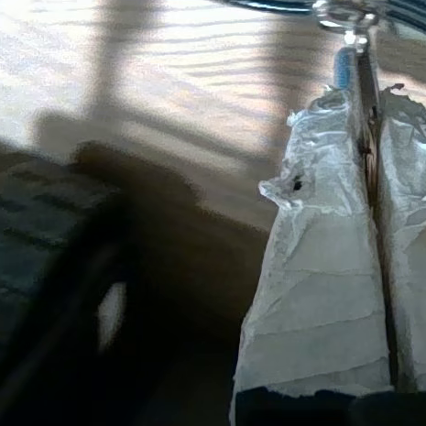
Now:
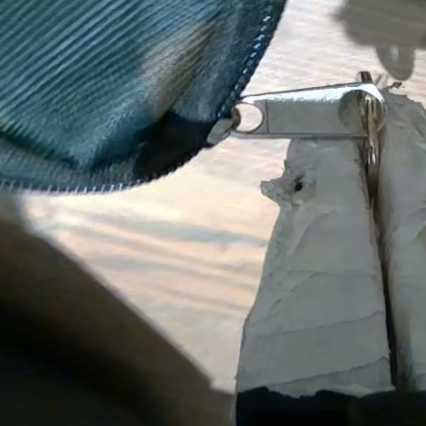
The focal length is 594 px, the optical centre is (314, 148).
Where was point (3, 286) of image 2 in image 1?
[238, 301]
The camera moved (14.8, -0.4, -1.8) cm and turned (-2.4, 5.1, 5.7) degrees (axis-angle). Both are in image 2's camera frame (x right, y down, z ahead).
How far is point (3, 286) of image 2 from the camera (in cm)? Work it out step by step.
Same point in image 1: (238, 301)
Lens distortion: small
Without the rotation = (238, 301) rotated by (2.4, -5.1, -5.7) degrees = (199, 286)
Shift in x = 199 - 3 = 196 px
Pixels from centre = 199 - 314 = -115 px
Depth = (focal length * move right - pixels from centre * move ahead) / shift = (594 * 14.8 - (-115) * (-1.8)) / 196 = (8791.2 - 207) / 196 = 8584.2 / 196 = 43.8 cm
